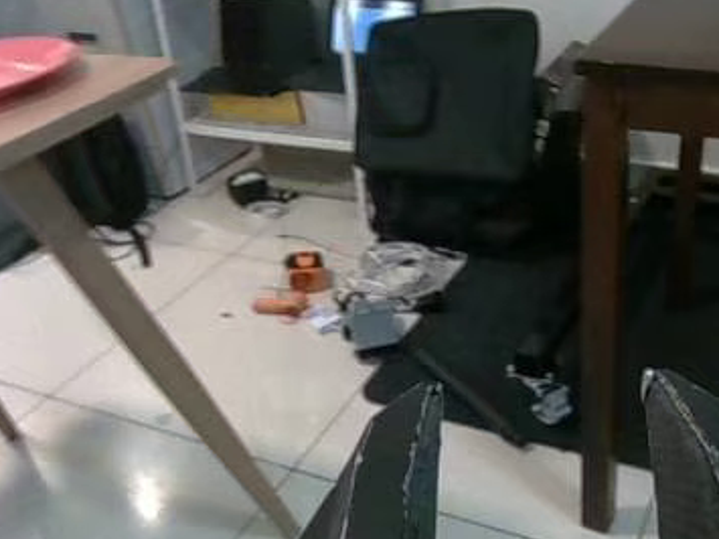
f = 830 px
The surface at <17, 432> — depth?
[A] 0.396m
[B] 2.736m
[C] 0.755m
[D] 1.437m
[D]
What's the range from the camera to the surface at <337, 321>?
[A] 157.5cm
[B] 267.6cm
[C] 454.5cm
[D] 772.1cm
[A]
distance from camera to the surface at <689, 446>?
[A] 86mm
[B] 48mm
[A]
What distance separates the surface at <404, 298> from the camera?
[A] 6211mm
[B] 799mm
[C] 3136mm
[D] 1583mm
[D]
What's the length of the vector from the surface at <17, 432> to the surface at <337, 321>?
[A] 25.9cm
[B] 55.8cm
[B]
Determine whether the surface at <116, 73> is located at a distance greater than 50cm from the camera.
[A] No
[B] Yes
[B]
